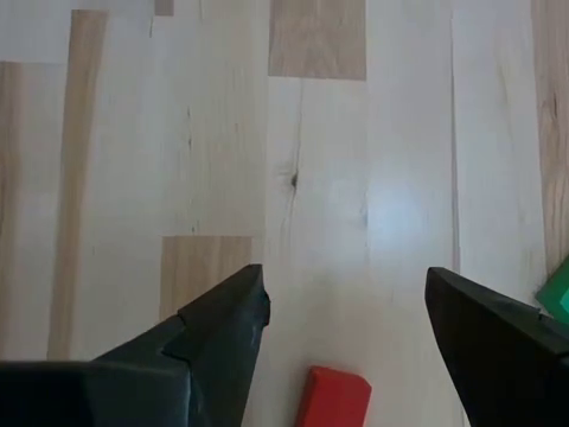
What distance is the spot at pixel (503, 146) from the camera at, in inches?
Close to 7 in.
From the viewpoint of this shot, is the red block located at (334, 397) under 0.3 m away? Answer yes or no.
yes
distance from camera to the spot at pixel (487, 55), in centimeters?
The depth is 18 cm.
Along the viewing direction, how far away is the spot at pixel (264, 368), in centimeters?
Looks like 16 cm.
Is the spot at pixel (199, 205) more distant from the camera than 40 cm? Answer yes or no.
no
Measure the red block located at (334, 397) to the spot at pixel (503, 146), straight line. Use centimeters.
I get 14 cm.
